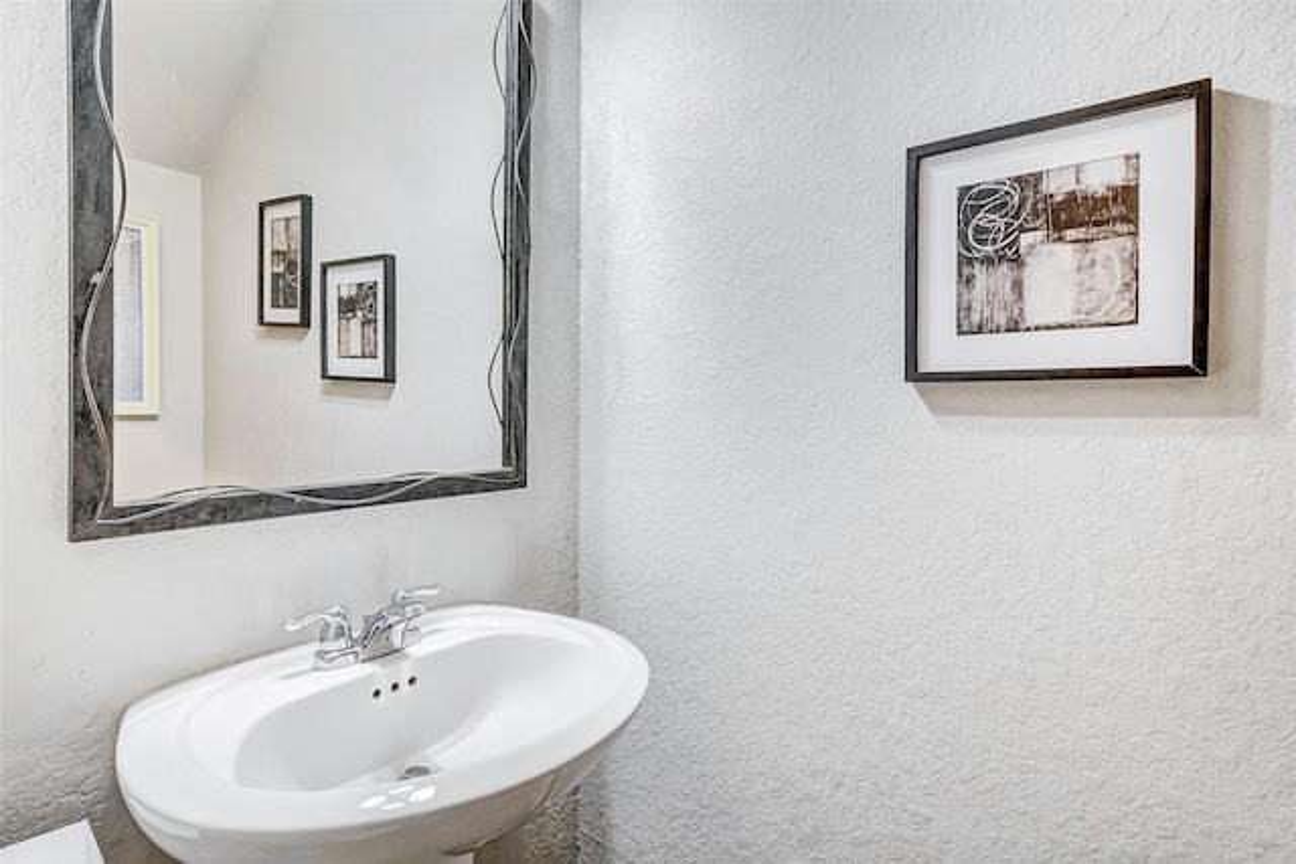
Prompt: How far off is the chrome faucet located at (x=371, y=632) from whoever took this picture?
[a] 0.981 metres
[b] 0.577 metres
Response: a

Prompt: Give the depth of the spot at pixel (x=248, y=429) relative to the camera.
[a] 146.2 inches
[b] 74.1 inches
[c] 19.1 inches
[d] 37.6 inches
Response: d

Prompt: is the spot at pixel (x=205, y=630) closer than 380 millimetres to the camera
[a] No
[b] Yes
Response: a

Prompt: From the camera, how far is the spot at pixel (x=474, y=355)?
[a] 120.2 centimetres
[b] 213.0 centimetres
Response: a

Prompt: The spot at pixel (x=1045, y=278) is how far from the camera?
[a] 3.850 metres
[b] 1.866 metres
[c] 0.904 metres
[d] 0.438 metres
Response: c

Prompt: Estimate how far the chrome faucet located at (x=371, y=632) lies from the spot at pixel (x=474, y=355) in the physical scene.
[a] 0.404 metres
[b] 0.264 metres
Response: a

